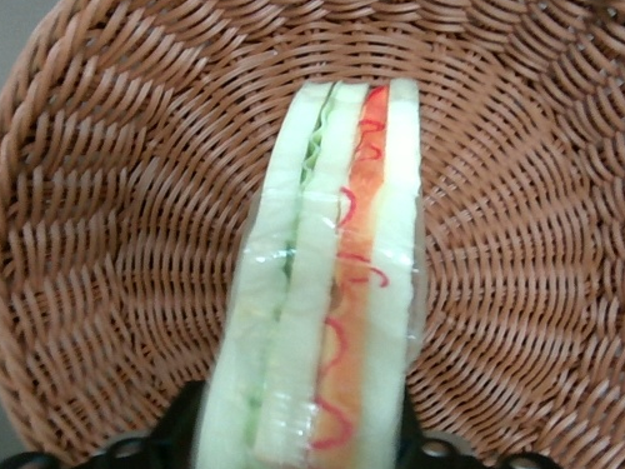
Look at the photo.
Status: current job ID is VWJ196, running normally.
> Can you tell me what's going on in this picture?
A sandwich with pale bread, green and orange fillings and a squiggly red line is seen from above against a round woven basket. It seems to have a clear plastic wrapping around it. Dark gripper parts show along the bottom edge of the view.
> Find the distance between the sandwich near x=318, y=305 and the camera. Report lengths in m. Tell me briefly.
0.131m from the camera.
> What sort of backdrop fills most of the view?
Most of the view is filled by brown woven wicker.
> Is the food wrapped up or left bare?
It looks wrapped in clear plastic.
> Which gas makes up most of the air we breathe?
Nitrogen
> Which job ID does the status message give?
The job ID is VWJ196.
